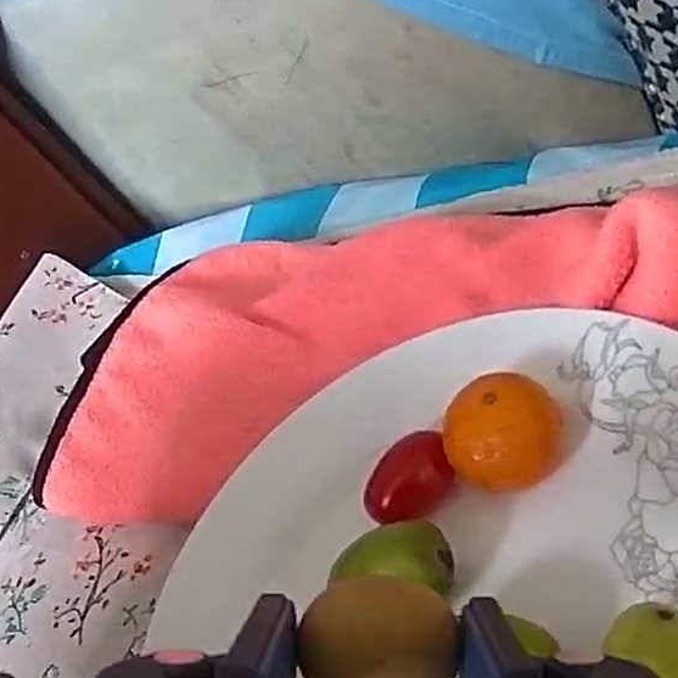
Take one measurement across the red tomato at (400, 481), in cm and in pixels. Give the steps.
True size ≈ 2.6 cm
Edges: (363, 495), (450, 463)
Size in pixels = √((450 − 363)² + (495 − 463)²) = 93 px
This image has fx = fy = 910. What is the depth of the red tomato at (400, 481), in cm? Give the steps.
Depth = focal length × true size ÷ size in pixels = 910 × 2.6 ÷ 93 = 25.4 cm
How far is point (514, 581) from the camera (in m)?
0.235
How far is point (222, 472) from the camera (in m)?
0.315
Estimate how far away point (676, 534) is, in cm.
21.5
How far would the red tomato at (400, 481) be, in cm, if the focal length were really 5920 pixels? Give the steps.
Depth = focal length × true size ÷ size in pixels = 5920 × 2.6 ÷ 93 = 165.5 cm
